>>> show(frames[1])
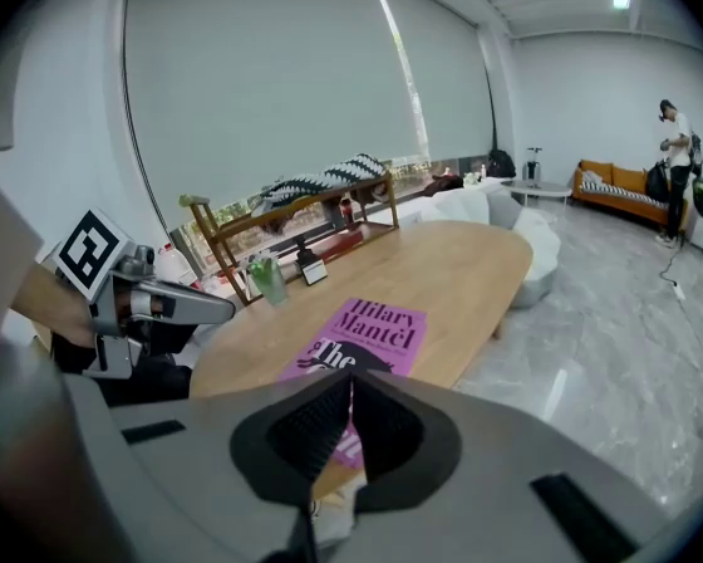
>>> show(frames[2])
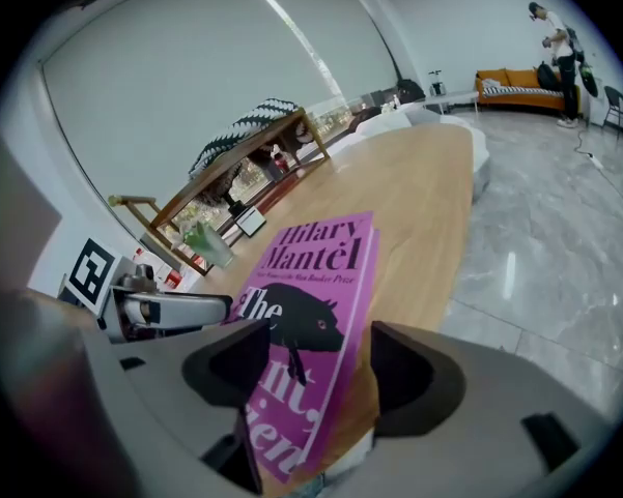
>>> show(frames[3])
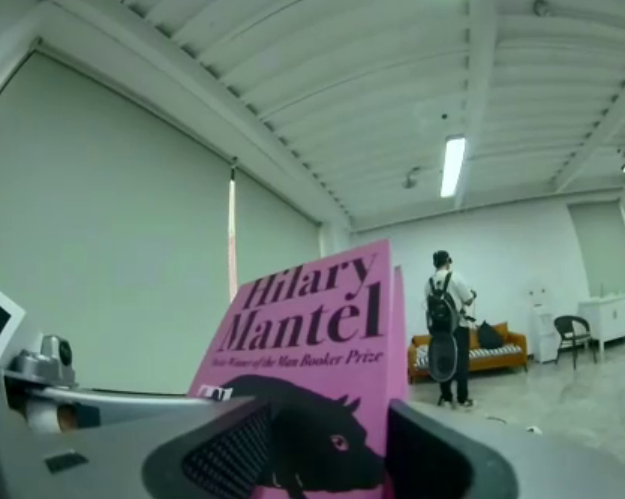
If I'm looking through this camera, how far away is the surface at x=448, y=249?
about 3.5 m

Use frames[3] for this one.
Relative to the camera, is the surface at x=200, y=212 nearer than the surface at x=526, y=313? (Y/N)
Y

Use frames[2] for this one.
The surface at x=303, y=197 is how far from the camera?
about 0.4 m

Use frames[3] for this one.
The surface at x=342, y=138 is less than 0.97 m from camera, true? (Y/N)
N

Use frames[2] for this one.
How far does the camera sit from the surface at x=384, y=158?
about 0.3 m

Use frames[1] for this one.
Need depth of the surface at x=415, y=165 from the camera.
about 1.4 m

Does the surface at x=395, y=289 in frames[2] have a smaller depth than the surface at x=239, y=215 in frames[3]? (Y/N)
Y

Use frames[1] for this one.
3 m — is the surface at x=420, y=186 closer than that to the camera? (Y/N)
Y

